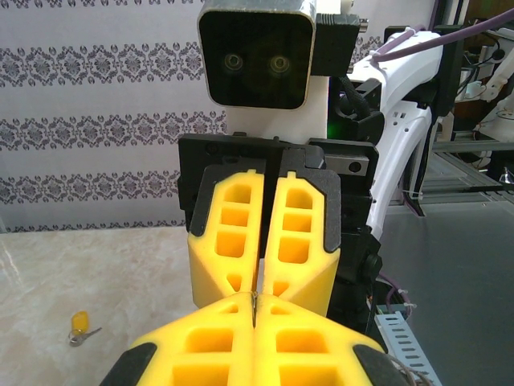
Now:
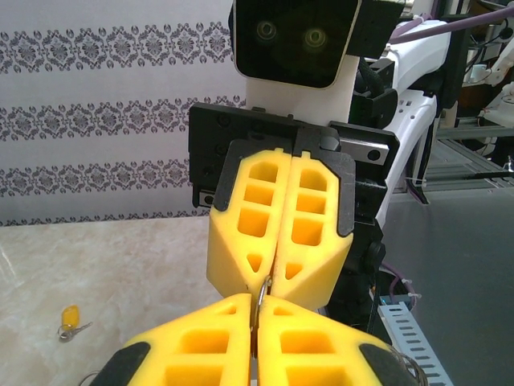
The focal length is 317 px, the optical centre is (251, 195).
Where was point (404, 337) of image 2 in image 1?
[399, 345]
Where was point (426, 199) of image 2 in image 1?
[422, 212]
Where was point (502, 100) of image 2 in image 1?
[497, 115]
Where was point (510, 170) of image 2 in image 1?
[506, 181]
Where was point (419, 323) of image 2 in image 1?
[414, 332]
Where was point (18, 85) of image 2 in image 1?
[32, 98]
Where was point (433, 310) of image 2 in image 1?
[427, 320]
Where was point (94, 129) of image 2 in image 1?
[103, 140]
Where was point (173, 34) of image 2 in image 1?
[181, 52]
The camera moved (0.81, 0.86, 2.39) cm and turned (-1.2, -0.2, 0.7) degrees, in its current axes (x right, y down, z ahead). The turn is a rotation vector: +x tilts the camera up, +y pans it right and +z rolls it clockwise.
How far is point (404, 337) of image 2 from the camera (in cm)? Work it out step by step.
Match in image 1: (399, 345)
Lens distortion: small
With the camera's turn undone = (399, 345) rotated by (1.2, 0.2, -0.7) degrees = (401, 335)
Shift in x = 401 - 404 = -3 px, too small to triangulate
Estimated depth ≈ 41.1 cm
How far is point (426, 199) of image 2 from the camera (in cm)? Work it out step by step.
Match in image 1: (422, 212)
Lens distortion: small
With the camera's turn undone = (422, 212) rotated by (1.2, 0.2, -0.7) degrees = (423, 203)
Shift in y = 203 - 199 = 4 px, too small to triangulate
Estimated depth ≈ 69.3 cm
